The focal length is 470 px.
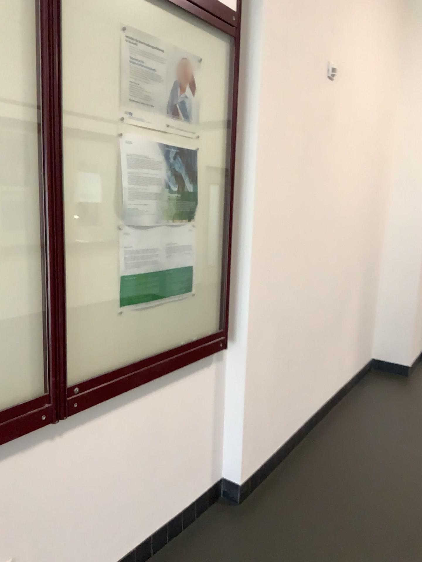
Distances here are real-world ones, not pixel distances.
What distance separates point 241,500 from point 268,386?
570mm

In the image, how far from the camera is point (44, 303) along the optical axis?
135cm

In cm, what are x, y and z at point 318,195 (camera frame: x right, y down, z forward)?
(63, -49, 277)

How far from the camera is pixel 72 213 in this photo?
1.40 m

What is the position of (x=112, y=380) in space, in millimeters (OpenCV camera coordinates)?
(-337, 339, 1597)

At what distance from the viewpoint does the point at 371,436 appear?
2998mm

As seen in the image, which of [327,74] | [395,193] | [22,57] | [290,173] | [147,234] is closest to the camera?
[22,57]

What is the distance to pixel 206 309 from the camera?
6.76 feet

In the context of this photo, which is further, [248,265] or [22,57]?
[248,265]

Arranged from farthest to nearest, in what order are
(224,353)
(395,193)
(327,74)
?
(395,193)
(327,74)
(224,353)

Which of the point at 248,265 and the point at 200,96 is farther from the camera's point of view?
the point at 248,265

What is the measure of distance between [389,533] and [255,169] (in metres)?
1.75

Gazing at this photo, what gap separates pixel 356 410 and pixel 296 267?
1.36m

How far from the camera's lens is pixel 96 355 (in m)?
1.56

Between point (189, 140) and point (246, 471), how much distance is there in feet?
5.38

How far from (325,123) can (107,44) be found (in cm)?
162

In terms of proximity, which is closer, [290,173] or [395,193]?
[290,173]

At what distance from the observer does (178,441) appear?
2043 millimetres

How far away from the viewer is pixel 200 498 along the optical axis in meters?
2.23

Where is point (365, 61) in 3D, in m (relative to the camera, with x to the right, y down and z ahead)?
(1.02, -1.46, 3.16)

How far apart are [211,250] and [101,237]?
622 mm

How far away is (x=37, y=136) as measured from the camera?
1.27 meters

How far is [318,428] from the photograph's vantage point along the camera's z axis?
121 inches
